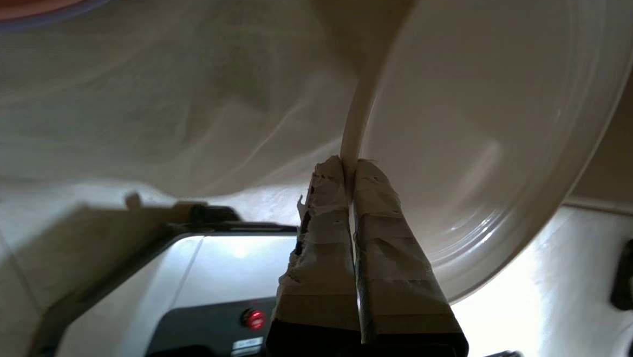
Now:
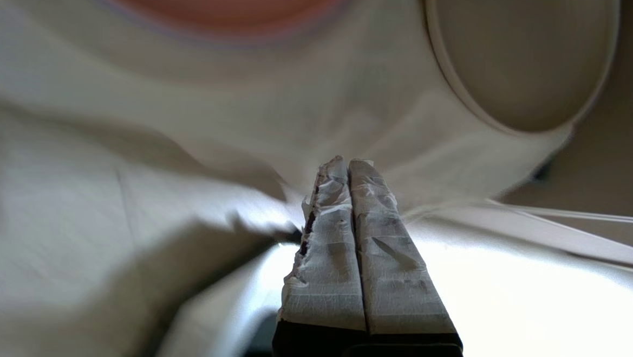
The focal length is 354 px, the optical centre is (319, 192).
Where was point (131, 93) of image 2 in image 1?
out of view
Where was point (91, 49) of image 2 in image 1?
out of view
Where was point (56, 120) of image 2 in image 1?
out of view
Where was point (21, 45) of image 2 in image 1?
out of view
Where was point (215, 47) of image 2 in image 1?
out of view
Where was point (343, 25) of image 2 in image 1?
out of view
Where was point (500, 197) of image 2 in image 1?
hidden
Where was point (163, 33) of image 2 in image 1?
out of view
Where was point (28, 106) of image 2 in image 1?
out of view
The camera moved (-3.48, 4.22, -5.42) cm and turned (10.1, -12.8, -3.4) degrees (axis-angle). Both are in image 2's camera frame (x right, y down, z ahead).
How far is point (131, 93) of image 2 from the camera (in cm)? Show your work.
In image 1: out of view, so can't triangulate
Depth by eye ≈ 18.0 cm
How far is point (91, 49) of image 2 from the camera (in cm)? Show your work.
In image 1: out of view, so can't triangulate
Depth by eye ≈ 16.6 cm
